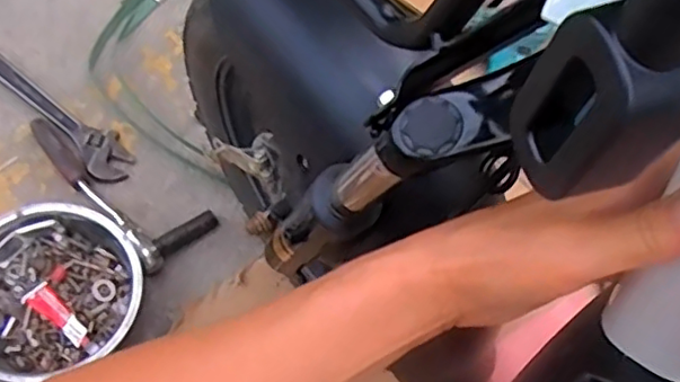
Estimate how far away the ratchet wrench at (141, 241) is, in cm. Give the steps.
Edge pixels: (34, 118), (162, 266)
Real span across the line of sight ≈ 22.6 cm
Span in pixels = √((162 - 34)² + (266 - 118)²) = 196 px
Focal length ≈ 670 px
Distance = focal length · real span / span in pixels = 670 · 22.6 / 196 = 77.3 cm
